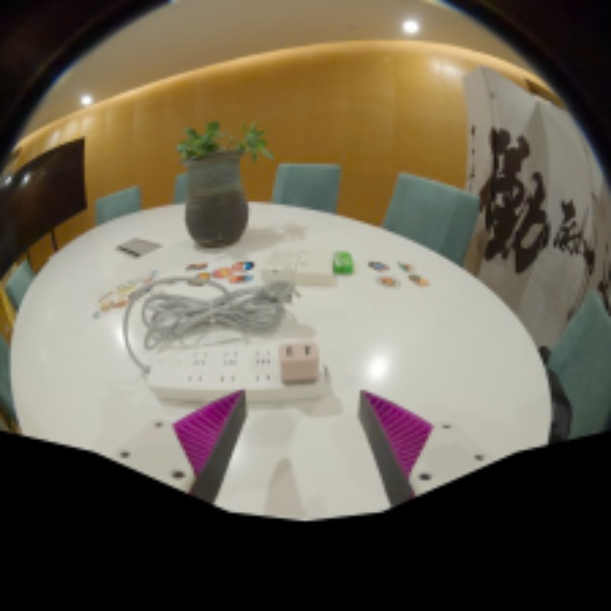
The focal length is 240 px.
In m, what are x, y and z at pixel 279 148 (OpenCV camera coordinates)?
(-0.324, -1.925, 2.479)

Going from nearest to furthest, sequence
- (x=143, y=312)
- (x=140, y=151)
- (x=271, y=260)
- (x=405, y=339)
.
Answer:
(x=143, y=312), (x=405, y=339), (x=271, y=260), (x=140, y=151)

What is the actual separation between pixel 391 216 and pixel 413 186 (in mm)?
210

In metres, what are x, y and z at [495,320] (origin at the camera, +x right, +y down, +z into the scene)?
(0.417, 0.035, 0.400)

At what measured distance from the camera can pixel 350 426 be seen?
24.3cm

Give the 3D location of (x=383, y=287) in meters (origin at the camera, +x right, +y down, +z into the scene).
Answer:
(0.166, -0.036, 0.495)

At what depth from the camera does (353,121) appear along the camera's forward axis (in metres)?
1.921

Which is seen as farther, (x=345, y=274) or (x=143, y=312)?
(x=345, y=274)

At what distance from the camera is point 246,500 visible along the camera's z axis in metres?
0.166

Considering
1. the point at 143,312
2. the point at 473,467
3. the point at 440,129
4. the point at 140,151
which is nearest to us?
the point at 473,467

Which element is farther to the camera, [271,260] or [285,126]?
[285,126]

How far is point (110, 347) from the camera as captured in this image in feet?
1.039

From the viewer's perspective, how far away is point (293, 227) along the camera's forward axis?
825mm

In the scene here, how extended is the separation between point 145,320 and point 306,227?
65.2cm

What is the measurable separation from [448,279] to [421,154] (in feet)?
6.516

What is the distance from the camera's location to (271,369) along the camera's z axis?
0.905 ft

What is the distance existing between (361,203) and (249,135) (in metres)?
2.128

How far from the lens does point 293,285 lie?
34.5 cm

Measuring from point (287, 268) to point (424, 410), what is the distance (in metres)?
0.369

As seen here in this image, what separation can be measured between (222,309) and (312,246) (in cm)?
39.2

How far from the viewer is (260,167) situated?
268.3 cm

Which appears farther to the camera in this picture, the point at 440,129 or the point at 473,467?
the point at 440,129

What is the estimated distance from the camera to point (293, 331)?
0.378m
